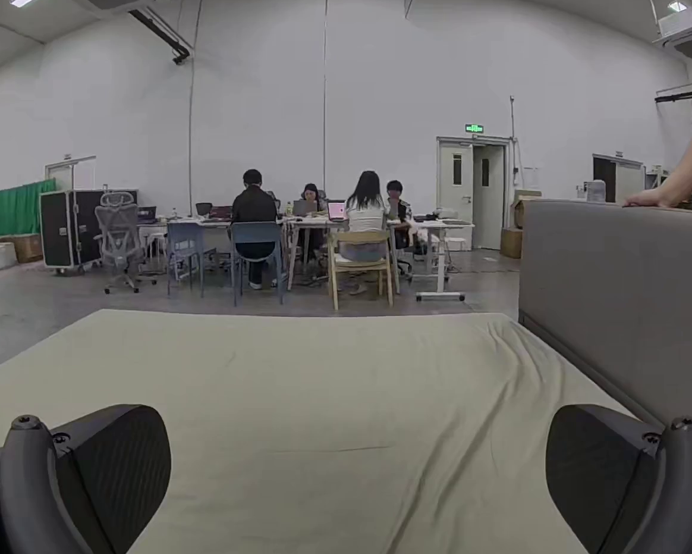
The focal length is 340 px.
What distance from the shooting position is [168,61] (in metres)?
5.24

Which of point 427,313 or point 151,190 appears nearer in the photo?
point 427,313

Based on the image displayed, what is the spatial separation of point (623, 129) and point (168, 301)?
9522 mm

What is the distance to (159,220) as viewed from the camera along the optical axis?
159.84 inches

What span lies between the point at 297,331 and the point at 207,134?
570.1cm

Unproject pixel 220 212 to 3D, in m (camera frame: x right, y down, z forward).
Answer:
(-1.575, -0.790, 3.996)

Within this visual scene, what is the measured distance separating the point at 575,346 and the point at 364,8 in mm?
6810

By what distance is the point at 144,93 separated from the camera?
5.36 m

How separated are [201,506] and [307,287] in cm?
343.4

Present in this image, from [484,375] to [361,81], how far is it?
234.64 inches

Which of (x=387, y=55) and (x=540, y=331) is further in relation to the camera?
(x=387, y=55)

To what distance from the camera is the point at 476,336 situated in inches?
47.41

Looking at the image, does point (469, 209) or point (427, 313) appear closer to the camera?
point (427, 313)

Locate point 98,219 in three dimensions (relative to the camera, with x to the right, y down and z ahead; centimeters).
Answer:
(-279.1, -59.3, 313.4)

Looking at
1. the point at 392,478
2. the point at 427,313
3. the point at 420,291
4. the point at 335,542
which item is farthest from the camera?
the point at 420,291

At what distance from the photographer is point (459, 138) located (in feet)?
18.85

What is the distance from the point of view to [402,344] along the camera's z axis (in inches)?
46.34

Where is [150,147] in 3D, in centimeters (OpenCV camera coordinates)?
(-388.6, -246.0, 563.5)

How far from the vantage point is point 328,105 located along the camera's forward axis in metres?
5.57

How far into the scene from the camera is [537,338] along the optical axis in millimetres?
1117

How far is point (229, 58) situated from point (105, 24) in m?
3.55

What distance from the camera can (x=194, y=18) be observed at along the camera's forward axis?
198.44 inches

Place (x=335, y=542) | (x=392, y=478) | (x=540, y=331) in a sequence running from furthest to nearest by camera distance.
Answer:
(x=540, y=331)
(x=392, y=478)
(x=335, y=542)
